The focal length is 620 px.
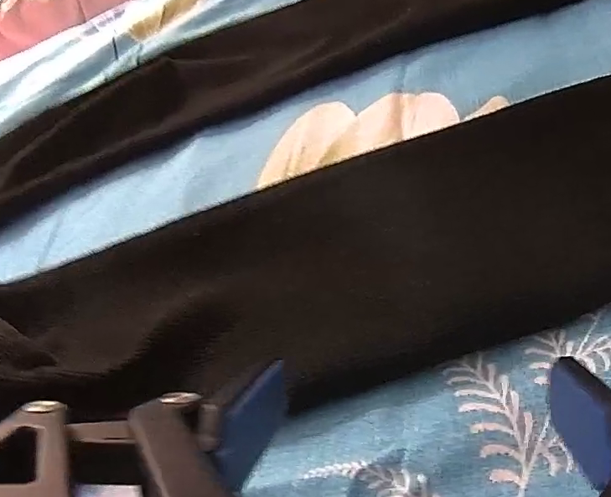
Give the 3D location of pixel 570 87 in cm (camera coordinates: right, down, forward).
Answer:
(10.6, -6.5, 23.1)

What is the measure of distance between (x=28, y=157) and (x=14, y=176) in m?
0.019

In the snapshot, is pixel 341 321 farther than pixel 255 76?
No

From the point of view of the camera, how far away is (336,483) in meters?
0.170

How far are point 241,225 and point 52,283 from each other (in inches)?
4.07

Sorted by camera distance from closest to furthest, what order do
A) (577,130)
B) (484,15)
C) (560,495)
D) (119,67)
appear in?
(560,495), (577,130), (484,15), (119,67)

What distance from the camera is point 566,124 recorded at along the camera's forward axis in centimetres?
22.1

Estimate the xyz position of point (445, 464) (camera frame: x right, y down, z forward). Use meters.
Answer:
(0.036, 0.059, 0.161)

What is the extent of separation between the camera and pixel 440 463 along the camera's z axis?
0.531 feet

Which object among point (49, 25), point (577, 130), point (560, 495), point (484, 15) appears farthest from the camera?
point (49, 25)

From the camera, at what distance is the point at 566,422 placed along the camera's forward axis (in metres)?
0.109

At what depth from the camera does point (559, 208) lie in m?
0.198

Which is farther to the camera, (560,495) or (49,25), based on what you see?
(49,25)

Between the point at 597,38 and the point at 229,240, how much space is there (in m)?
0.197

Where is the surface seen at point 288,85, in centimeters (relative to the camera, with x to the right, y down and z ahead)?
(-1.1, -9.0, 34.0)

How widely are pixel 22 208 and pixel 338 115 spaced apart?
0.229 meters

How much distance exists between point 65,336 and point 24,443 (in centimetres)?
18.4

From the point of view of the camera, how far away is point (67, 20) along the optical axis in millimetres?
991

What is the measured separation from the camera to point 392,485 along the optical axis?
6.40 inches

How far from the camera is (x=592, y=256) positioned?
18.0 cm

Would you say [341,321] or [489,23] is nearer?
[341,321]

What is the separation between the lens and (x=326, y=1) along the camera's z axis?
1.278ft
